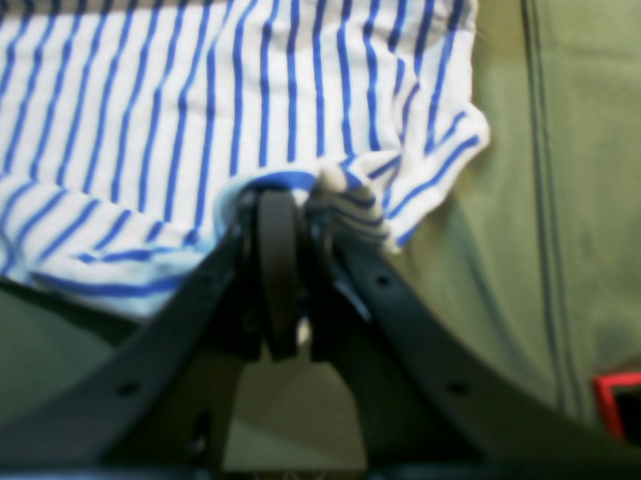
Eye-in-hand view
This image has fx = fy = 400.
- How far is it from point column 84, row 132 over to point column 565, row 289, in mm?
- 294 mm
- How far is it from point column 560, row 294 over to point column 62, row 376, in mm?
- 277 mm
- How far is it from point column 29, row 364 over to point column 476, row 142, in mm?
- 278 mm
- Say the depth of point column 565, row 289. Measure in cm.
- 23.0 cm
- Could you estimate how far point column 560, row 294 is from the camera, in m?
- 0.229 m
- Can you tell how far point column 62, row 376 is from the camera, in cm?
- 20.9 cm
